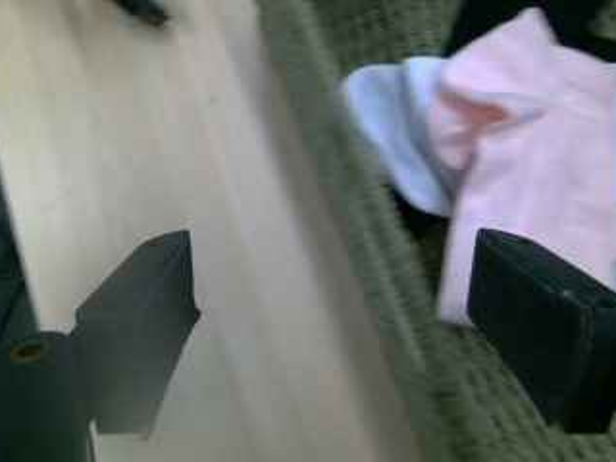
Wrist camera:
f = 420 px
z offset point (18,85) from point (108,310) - 21.1 cm
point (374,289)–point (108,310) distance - 15.0 cm
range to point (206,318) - 25.1 cm
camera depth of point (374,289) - 20.2 cm
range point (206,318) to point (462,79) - 19.5 cm
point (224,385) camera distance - 24.5 cm
